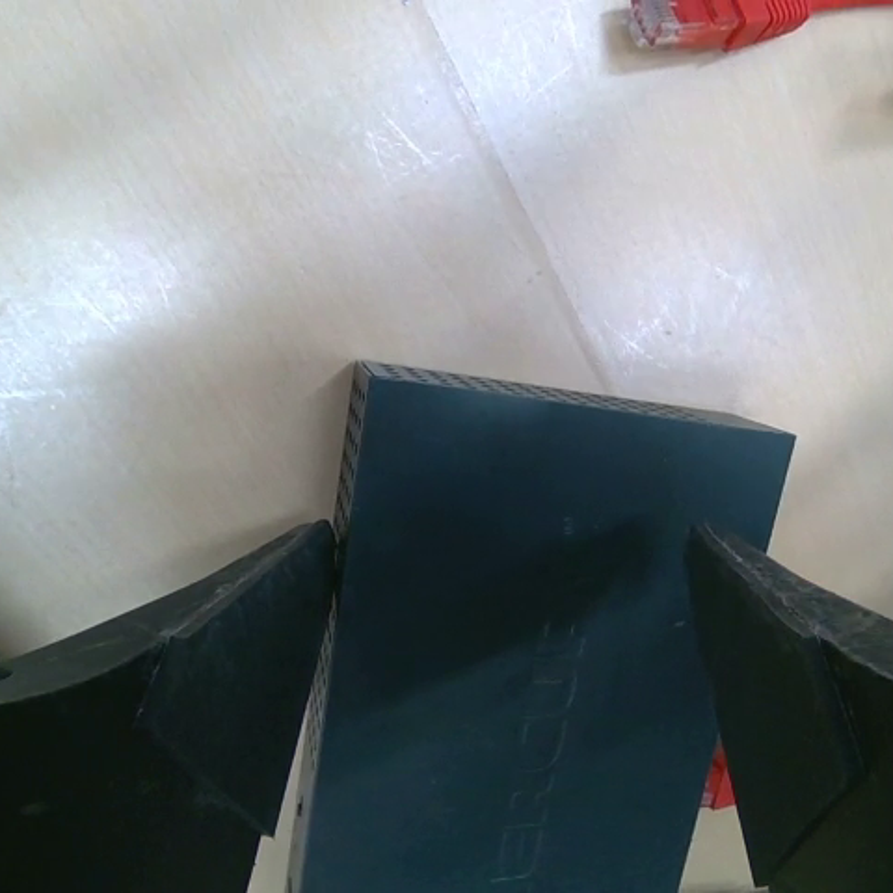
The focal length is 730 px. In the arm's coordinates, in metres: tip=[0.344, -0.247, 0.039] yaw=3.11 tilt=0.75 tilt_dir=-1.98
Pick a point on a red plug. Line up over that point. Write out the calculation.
Red plug: at (733, 32)
Going straight down, the gripper lands at: (510, 536)
Error right in the image ≈ 0.052 m
Error up in the image ≈ 0.102 m
Image right, in the arm's axes = (cos(yaw), sin(yaw)) = (cos(3.11), sin(3.11)) = (-1.000, 0.032)
Image up, in the arm's axes = (-sin(yaw), cos(yaw)) = (-0.032, -1.000)
Move = error right × image right + error up × image up = 0.052 × (-1.000, 0.032) + 0.102 × (-0.032, -1.000) = (-0.055, -0.100) m
Target = tip + move = (0.344, -0.247) + (-0.055, -0.100) = (0.289, -0.347) m
Length of the move = √((-0.055)² + (-0.100)²) = 0.114 m
Lined up already (within 0.02 m)? 0.114 ≥ 0.02, so no
